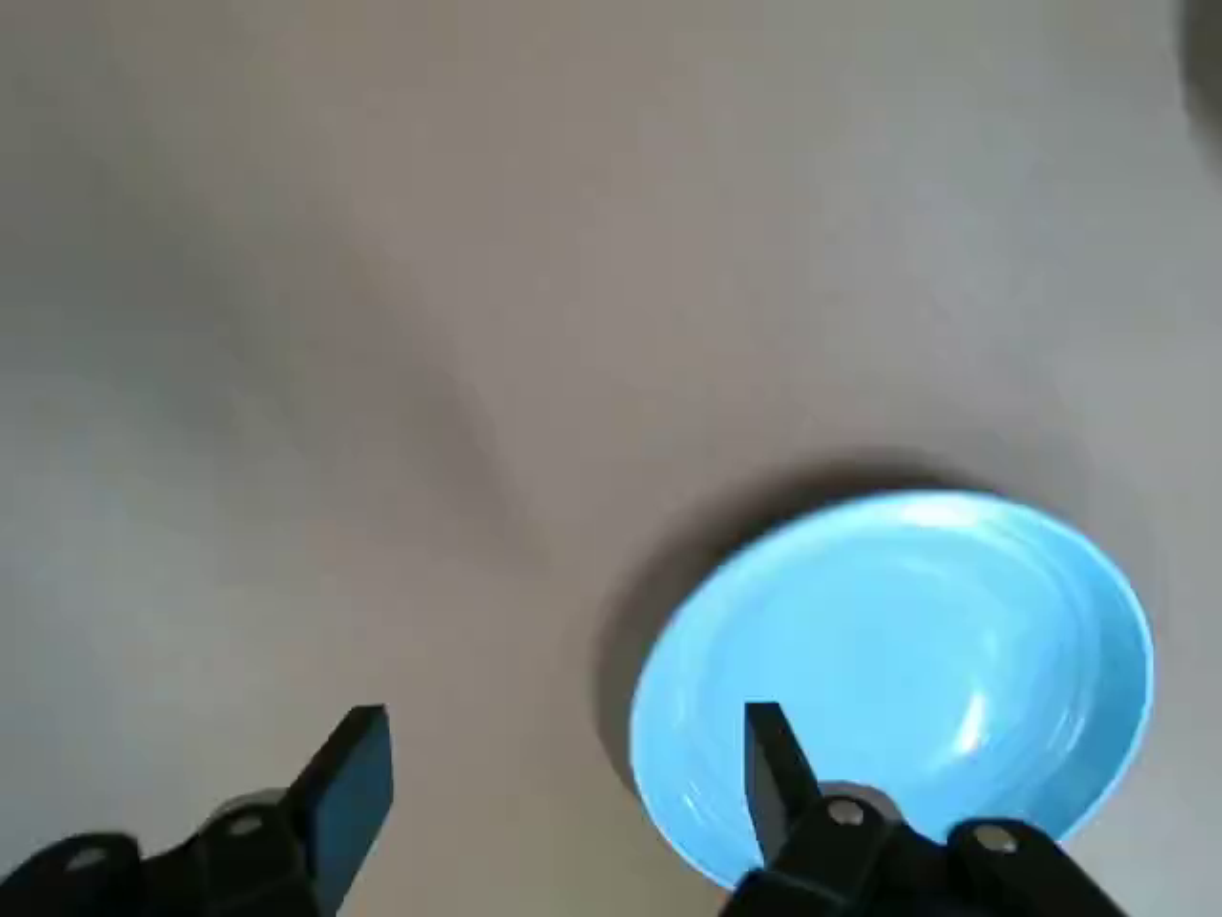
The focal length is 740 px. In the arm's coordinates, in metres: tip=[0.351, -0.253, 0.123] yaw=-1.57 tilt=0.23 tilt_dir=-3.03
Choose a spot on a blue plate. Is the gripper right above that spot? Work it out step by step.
Blue plate: at (951, 650)
Where the gripper would land: (581, 502)
Gap right in the image ≈ 0.142 m
Gap up in the image ≈ -0.062 m
Image right, in the arm's axes = (cos(yaw), sin(yaw)) = (cos(-1.57), sin(-1.57)) = (0.001, -1.000)
Image up, in the arm's axes = (-sin(yaw), cos(yaw)) = (1.000, 0.001)
Move = gap right × image right + gap up × image up = 0.142 × (0.001, -1.000) + (-0.062) × (1.000, 0.001) = (-0.062, -0.142) m
New position = tip + move = (0.351, -0.253) + (-0.062, -0.142) = (0.289, -0.395) m
Distance to move = √((-0.062)² + (-0.142)²) = 0.155 m
Lined up (within 0.02 m)? 0.155 ≥ 0.02, so no
